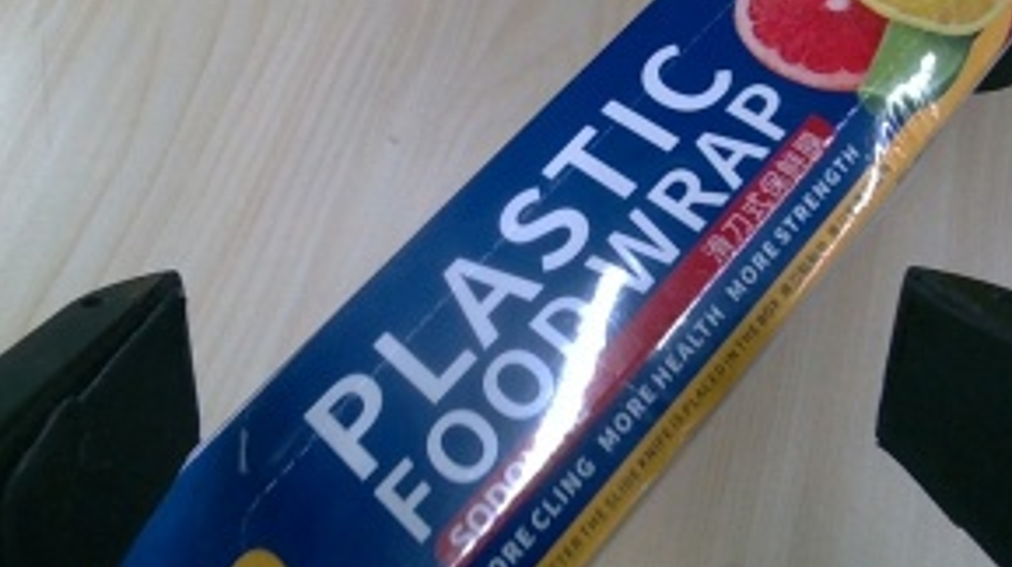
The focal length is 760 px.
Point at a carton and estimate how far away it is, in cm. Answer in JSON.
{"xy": [386, 516], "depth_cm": 10.3}
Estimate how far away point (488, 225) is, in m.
0.12
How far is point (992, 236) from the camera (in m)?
0.23
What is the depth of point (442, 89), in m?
0.25
